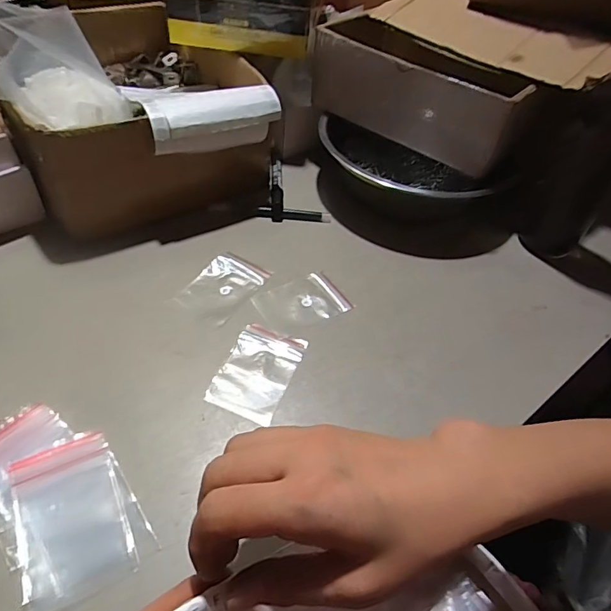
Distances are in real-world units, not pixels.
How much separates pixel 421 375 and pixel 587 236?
14.59 inches

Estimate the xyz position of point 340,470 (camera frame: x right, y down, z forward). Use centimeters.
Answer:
(1.5, 7.3, 20.1)

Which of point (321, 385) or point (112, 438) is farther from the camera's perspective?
point (321, 385)

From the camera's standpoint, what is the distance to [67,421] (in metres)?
0.337

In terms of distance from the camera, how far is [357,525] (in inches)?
7.50

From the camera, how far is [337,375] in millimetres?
397

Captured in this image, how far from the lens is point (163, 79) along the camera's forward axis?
2.125 ft

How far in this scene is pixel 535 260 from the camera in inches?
20.23

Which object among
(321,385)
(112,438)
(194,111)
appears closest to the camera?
(112,438)

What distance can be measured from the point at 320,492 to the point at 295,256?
32.8 centimetres

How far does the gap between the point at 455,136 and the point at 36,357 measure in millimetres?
463

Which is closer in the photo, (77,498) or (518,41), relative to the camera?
(77,498)

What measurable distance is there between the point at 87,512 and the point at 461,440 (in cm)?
24.2

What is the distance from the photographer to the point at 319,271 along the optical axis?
1.563ft

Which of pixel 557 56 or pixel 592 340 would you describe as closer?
pixel 592 340

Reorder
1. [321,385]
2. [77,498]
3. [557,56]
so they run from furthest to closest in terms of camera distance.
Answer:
1. [557,56]
2. [321,385]
3. [77,498]

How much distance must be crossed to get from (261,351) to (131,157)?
0.754 feet

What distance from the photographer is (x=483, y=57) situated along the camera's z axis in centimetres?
53.7

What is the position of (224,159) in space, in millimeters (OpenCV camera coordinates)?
(-92, -166, 509)

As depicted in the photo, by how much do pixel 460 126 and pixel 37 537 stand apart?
511 millimetres

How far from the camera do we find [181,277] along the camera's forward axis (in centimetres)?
45.4

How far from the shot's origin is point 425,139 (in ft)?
1.694

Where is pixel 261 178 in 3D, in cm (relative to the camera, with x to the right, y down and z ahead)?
(-5.5, -16.0, 56.3)
